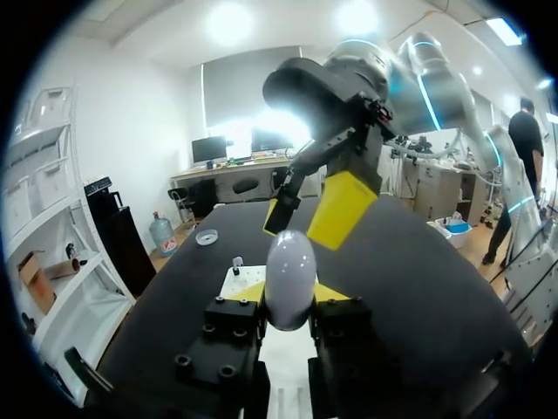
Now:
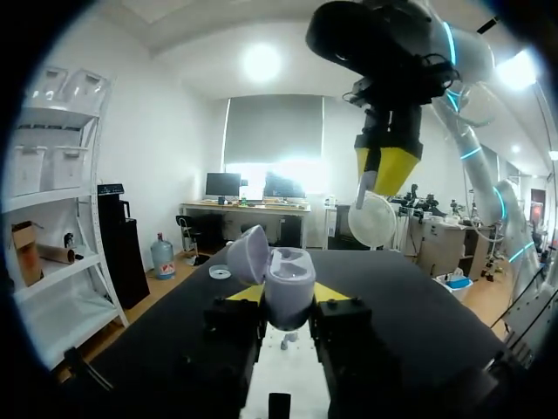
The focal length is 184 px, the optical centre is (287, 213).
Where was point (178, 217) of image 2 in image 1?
[170, 192]
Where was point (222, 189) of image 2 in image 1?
[209, 154]
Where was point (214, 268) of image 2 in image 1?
[202, 234]
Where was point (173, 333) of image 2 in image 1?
[166, 310]
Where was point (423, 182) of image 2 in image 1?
hidden
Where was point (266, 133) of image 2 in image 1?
[245, 91]
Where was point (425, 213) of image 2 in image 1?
[418, 155]
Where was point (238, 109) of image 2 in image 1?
[213, 72]
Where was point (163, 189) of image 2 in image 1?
[150, 169]
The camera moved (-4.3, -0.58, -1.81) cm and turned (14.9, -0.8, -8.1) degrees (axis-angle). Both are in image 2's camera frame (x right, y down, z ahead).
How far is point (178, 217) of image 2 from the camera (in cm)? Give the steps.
Match in image 1: (170, 192)
Lens distortion: too large to triangulate
Depth ≈ 182.0 cm
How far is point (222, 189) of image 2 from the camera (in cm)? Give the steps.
Match in image 1: (209, 154)
Lens distortion: too large to triangulate
Depth ≈ 244.5 cm
